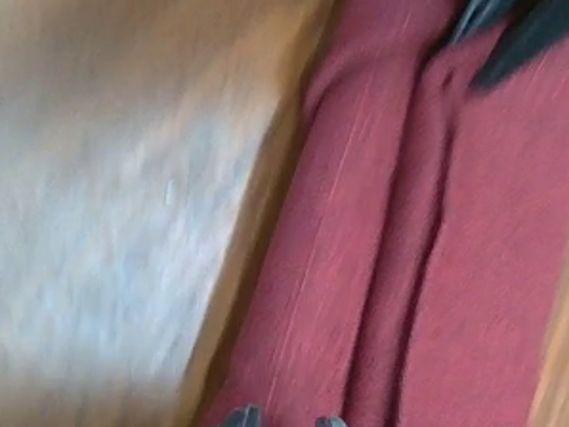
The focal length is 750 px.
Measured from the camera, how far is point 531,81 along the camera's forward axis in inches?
8.24

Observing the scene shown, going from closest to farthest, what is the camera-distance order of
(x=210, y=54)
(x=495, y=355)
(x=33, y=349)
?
1. (x=33, y=349)
2. (x=210, y=54)
3. (x=495, y=355)

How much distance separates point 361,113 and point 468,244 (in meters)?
0.05

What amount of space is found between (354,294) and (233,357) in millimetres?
32

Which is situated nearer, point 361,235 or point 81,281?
point 81,281

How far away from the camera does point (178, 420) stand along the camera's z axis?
0.537 feet

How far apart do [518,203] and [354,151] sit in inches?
2.31

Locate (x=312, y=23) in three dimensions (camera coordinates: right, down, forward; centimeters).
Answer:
(0.7, -4.7, 19.2)

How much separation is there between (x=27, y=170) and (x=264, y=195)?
0.06 metres

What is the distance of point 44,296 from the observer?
0.492ft

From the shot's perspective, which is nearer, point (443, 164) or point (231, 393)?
point (231, 393)

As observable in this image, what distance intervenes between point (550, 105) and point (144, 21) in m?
0.12

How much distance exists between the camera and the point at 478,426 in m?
0.19

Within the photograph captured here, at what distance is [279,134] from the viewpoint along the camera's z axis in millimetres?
184

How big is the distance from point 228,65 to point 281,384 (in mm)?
74

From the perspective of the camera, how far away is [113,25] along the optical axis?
0.16 m

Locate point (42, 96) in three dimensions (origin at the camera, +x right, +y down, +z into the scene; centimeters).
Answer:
(-4.7, -2.3, 15.3)

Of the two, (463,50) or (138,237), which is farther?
(463,50)

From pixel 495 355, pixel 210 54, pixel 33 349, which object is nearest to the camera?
pixel 33 349

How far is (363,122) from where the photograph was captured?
0.586ft

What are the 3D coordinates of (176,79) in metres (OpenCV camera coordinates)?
(-0.023, -0.029, 0.170)

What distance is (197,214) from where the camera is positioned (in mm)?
170

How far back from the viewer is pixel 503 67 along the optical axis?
7.20 inches
